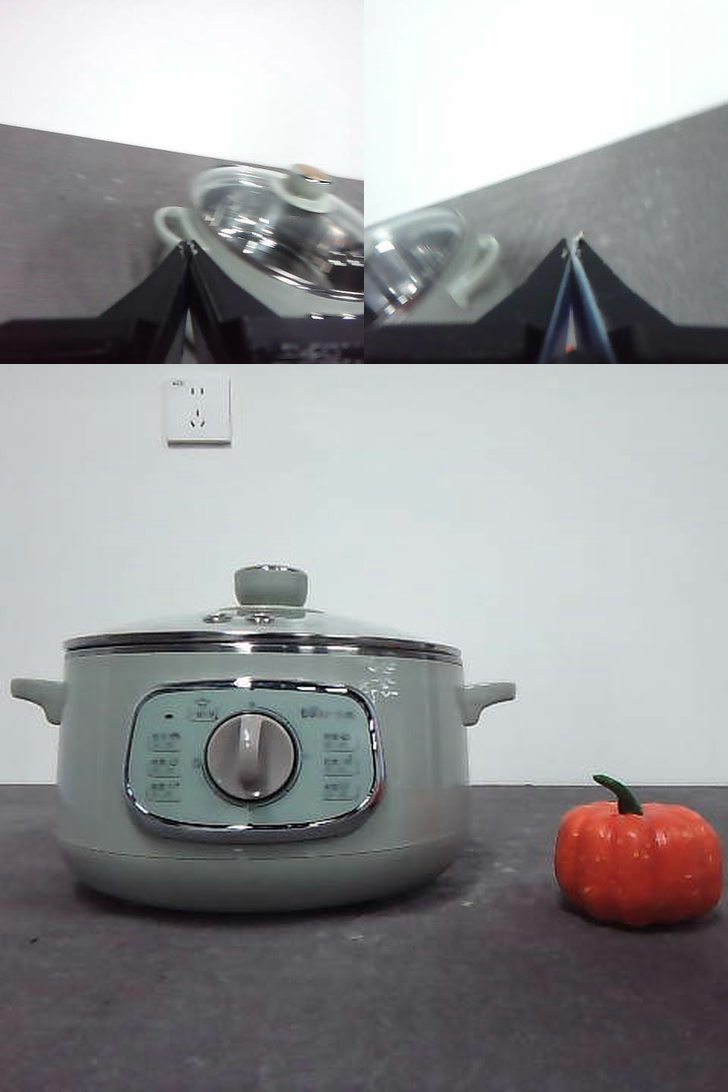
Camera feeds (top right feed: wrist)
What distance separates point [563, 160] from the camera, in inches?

33.5 in

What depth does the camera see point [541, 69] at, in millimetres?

778 mm

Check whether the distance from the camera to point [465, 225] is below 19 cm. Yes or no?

no

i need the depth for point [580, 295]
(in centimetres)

10.2 cm

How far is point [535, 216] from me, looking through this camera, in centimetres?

68.5 cm

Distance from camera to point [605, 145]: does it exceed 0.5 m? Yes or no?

yes

